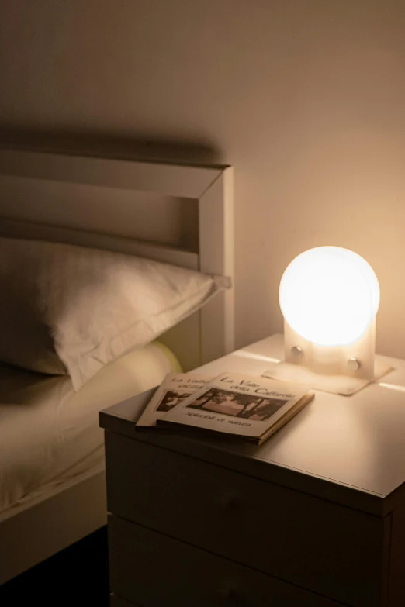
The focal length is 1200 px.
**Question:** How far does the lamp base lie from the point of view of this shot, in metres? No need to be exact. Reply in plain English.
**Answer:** I'd estimate 1.9 metres.

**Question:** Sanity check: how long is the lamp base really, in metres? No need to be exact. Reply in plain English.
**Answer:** 0.2 metres end to end.

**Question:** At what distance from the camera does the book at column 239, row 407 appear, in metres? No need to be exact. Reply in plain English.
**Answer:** 1.8 metres, roughly.

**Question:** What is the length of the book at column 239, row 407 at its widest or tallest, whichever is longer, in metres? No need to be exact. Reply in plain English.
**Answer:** About 0.2 metres, I think.

